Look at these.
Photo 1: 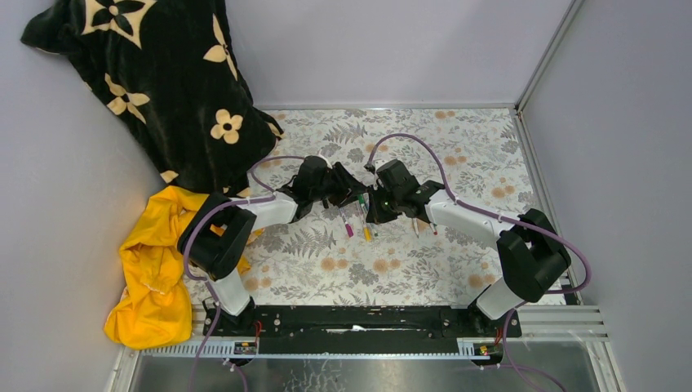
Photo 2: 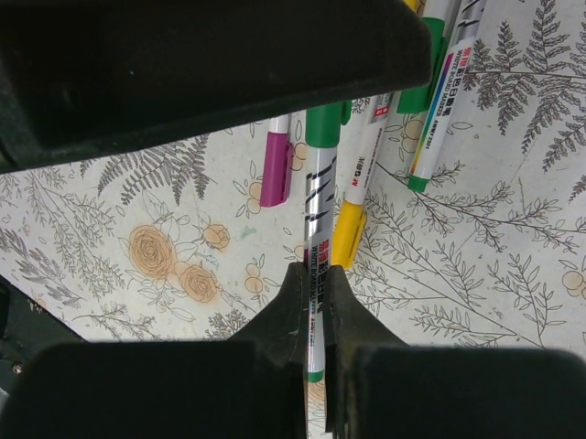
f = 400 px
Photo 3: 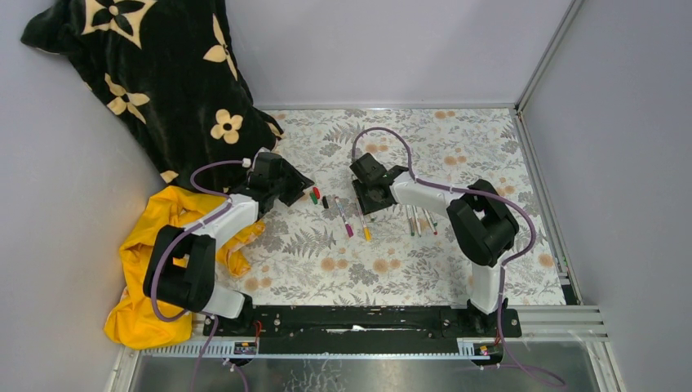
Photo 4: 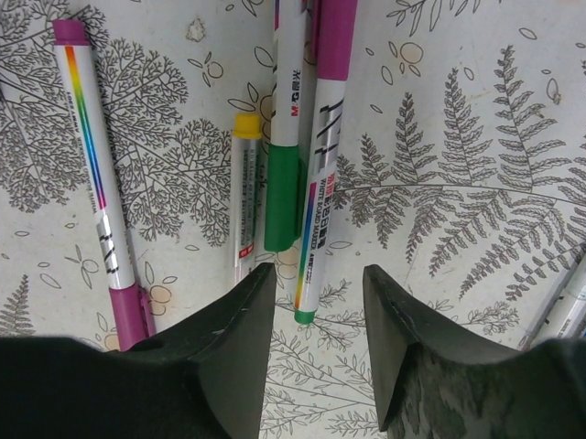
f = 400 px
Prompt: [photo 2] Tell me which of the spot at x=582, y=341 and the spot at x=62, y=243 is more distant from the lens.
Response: It's the spot at x=62, y=243.

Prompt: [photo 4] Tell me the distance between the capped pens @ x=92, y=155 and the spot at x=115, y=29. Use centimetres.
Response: Around 4.4 cm, point to point.

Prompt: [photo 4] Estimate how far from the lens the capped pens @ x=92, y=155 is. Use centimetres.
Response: 14.6 cm.

